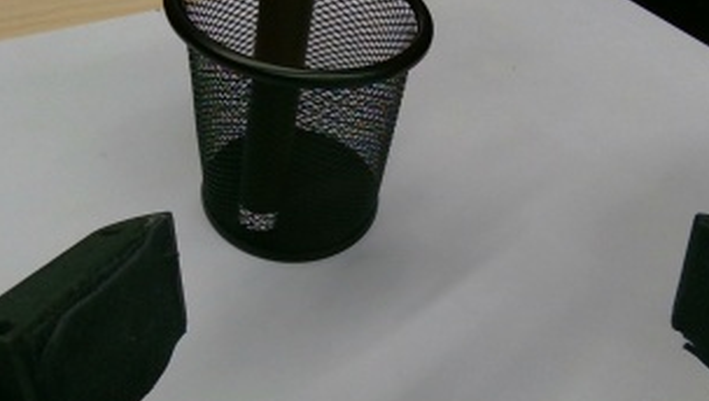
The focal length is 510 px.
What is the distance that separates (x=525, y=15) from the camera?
16.53 inches

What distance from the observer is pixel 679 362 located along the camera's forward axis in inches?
8.41

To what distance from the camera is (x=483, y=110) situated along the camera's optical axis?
320 millimetres

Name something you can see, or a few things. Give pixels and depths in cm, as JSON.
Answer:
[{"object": "dark brown pen", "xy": [278, 80], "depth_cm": 15.2}]

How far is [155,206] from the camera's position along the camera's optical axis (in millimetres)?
237

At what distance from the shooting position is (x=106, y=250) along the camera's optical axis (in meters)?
0.076

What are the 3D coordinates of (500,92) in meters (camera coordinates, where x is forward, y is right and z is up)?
(0.338, 0.098, 0.073)

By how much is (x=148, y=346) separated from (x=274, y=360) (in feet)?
0.393

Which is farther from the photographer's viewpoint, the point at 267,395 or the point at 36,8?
the point at 36,8

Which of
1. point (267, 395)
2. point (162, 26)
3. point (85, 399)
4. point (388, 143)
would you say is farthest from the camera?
point (162, 26)

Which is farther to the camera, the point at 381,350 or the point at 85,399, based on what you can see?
the point at 381,350

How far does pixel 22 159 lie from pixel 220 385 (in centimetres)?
14.7

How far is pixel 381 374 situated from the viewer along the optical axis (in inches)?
7.64

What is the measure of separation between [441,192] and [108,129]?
17.1 cm

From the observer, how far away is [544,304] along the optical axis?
0.226 meters

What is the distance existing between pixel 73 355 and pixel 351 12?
0.600ft

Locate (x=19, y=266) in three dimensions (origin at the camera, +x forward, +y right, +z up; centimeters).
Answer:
(20.7, -13.0, -2.6)

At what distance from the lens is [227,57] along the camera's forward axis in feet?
0.504
